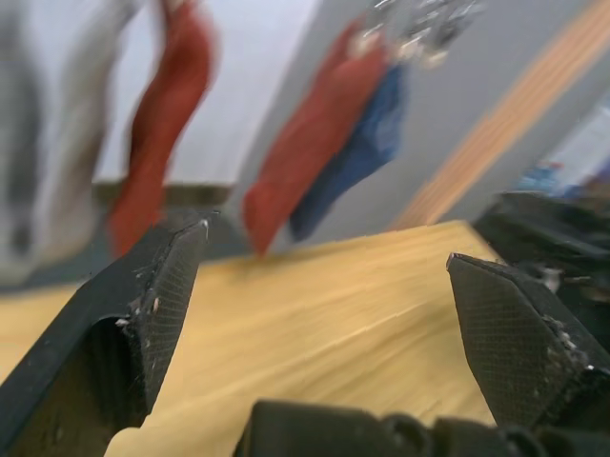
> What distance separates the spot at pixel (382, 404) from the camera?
35.5 centimetres
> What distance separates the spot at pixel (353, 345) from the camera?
39.2 centimetres
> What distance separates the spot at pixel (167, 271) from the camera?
7.1 centimetres
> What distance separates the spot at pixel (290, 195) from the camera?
33.9 centimetres
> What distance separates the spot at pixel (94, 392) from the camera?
6.1 centimetres
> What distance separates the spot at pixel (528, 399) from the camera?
7.0 centimetres
